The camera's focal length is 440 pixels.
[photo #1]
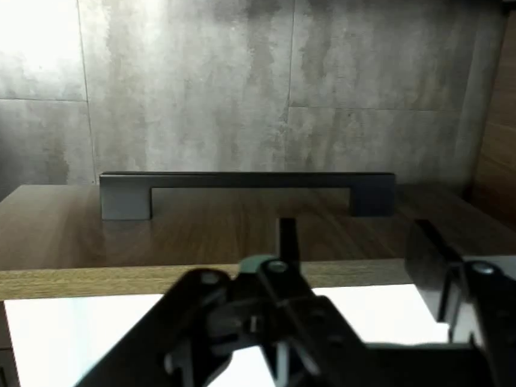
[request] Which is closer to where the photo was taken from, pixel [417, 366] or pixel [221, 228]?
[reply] pixel [417, 366]
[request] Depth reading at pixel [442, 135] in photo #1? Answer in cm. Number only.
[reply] 121.6
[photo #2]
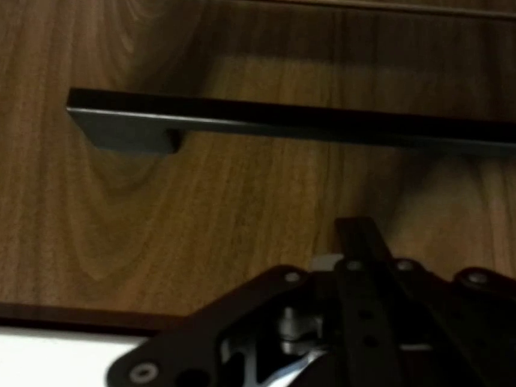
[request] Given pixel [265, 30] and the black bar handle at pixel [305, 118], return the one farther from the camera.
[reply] pixel [265, 30]
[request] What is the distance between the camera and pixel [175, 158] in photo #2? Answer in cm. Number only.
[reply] 18.8
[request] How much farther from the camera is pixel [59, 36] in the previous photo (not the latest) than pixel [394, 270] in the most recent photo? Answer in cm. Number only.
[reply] 94.3
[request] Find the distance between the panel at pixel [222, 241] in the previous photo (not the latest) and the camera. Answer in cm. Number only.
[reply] 30.6
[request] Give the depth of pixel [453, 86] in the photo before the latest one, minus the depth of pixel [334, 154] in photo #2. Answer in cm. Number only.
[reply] 98.7
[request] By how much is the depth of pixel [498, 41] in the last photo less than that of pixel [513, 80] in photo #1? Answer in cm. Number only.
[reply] 80.0
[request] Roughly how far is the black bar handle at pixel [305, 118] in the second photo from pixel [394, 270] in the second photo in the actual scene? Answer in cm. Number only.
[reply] 6.1
